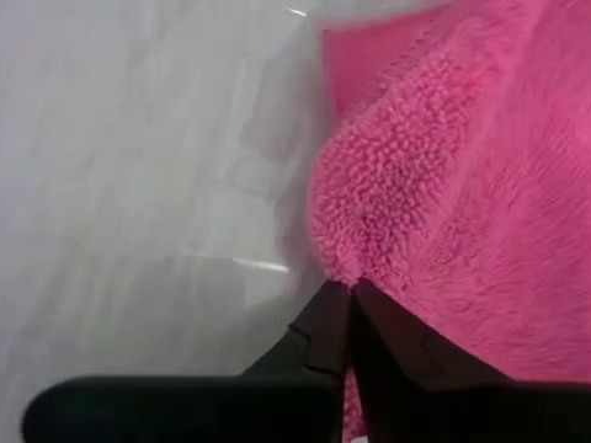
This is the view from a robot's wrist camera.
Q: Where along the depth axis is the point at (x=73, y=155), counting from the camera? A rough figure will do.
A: Roughly 5 in.
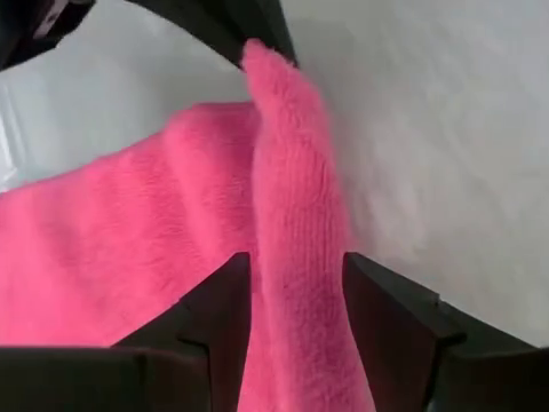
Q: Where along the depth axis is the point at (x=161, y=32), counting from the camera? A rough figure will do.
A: Roughly 8 in.
